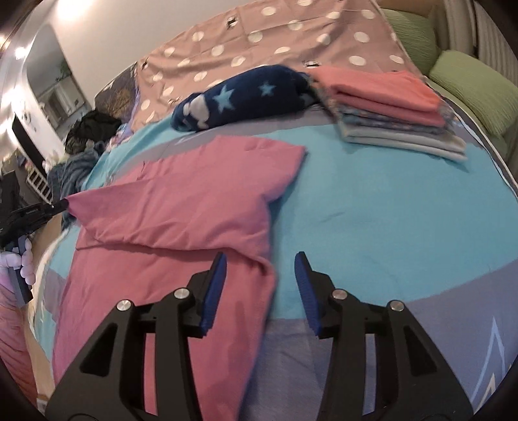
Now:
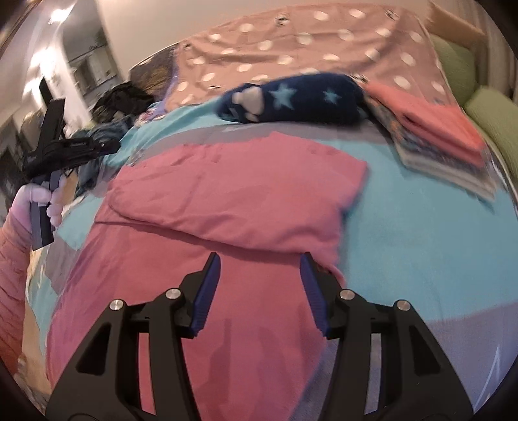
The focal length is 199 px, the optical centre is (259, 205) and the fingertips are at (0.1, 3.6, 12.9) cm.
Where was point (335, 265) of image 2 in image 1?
[262, 255]
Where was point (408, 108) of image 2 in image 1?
[344, 82]
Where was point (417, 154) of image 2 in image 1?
[362, 127]
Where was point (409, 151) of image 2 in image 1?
[353, 126]
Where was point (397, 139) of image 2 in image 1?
[337, 116]
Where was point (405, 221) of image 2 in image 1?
[346, 199]
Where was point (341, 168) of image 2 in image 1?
[275, 157]
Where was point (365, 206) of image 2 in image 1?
[301, 191]
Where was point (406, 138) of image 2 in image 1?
[345, 113]
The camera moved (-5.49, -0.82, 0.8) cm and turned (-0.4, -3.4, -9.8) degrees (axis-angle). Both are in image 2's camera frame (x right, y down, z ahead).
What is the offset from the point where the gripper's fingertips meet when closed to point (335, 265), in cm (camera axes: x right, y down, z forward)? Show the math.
Same point in image 1: (262, 255)
Lens distortion: too large to triangulate
Depth ~ 14.5 cm
Right of the camera ~ 6.1 cm
Down from the camera ~ 4.8 cm
Offset = (right, down, depth) - fingertips = (6.1, 4.8, 14.5) - (0.1, 3.6, 12.9) = (6.0, 1.2, 1.6) cm
If I closed now, would that point be between the fingertips? no
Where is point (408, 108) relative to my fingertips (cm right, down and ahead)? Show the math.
Same point in image 1: (344, 82)
Lens distortion: too large to triangulate
Depth ~ 17.3 cm
Right of the camera ~ 18.7 cm
Down from the camera ~ -12.1 cm
Offset = (right, down, depth) - fingertips = (18.7, -12.1, 17.3) - (0.1, 3.6, 12.9) = (18.6, -15.7, 4.4) cm
If I closed now, would that point be between the fingertips? no
